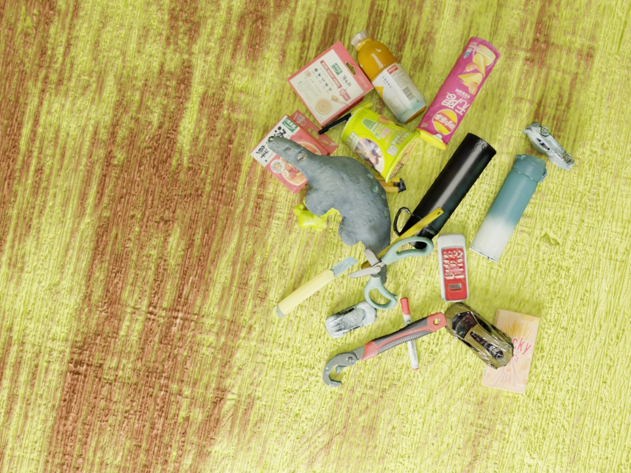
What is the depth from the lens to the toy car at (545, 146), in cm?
118.0
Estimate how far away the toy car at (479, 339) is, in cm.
117.9
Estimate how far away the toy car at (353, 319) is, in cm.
118.6
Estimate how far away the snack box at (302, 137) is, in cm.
115.8
